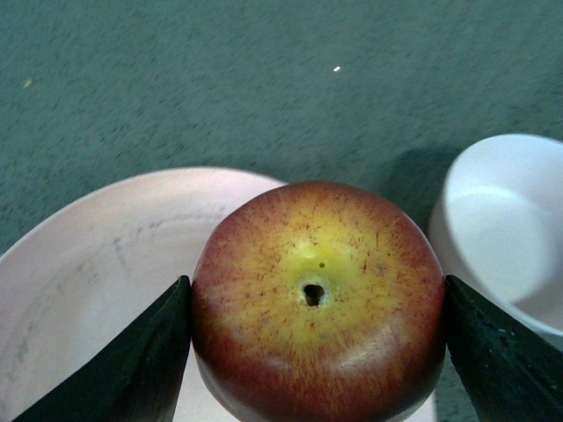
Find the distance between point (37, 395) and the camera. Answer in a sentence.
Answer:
From where the picture was taken, point (37, 395) is about 166 mm away.
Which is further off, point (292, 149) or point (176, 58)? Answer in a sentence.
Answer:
Seen from the camera, of point (292, 149) and point (176, 58) the further one is point (176, 58).
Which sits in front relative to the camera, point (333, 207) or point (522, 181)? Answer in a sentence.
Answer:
Between point (333, 207) and point (522, 181), the one more in the foreground is point (333, 207).
